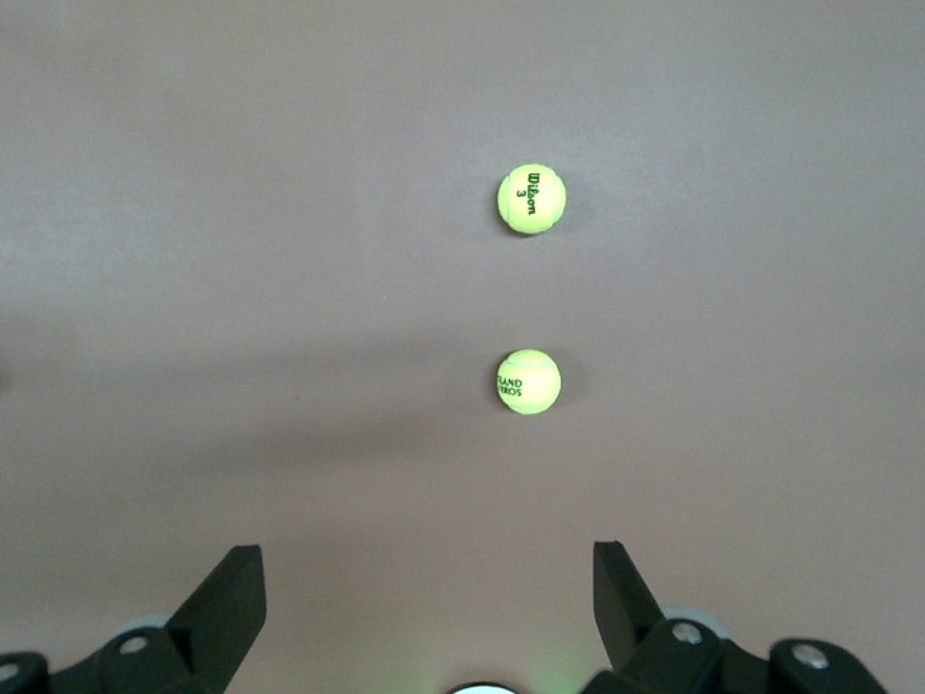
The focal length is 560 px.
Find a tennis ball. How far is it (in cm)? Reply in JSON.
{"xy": [531, 194], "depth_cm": 53.7}
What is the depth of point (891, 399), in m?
0.629
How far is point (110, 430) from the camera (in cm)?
64.6
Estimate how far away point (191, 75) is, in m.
0.574
